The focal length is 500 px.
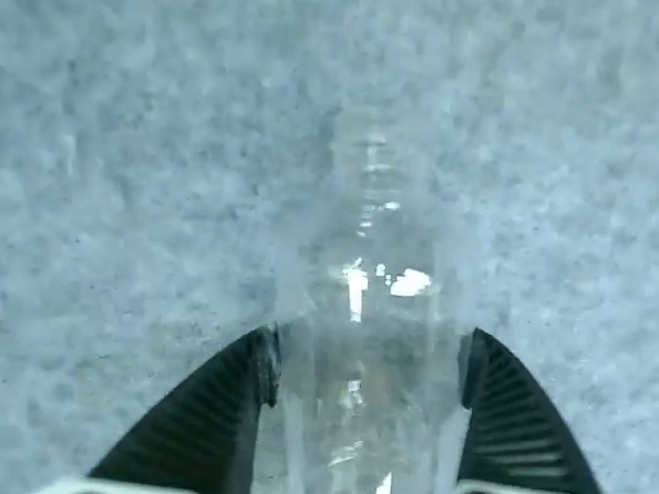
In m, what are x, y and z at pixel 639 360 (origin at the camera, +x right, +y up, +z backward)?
(0.082, -0.030, -0.132)

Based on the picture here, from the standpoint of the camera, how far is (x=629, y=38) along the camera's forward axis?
3.82 inches

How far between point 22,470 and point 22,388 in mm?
39

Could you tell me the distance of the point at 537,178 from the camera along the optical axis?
11.1 centimetres

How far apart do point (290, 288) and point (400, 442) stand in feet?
0.182

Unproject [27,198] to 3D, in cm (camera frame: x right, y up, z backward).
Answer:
(-7.3, 1.2, -12.2)

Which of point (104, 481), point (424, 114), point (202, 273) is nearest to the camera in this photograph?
point (104, 481)

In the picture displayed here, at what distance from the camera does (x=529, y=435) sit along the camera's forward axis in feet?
0.286

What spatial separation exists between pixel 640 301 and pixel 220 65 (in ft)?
0.374

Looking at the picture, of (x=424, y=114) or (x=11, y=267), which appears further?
(x=11, y=267)

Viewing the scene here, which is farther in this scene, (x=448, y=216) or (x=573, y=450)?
(x=448, y=216)

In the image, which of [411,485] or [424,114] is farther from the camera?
[411,485]

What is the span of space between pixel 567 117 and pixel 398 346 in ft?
0.215

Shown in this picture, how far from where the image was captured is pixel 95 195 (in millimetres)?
120

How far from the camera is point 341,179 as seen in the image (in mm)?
114

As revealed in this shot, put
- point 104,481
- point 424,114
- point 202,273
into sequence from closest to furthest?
point 104,481 → point 424,114 → point 202,273

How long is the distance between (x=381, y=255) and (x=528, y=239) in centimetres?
3.5

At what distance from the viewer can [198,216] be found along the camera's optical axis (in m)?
0.121

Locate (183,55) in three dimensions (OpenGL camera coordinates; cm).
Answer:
(-3.0, 4.0, -10.4)

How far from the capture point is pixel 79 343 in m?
0.142

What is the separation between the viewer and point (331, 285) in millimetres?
120

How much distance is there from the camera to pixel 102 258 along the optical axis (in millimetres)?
128

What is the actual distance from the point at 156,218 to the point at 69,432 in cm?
8.4
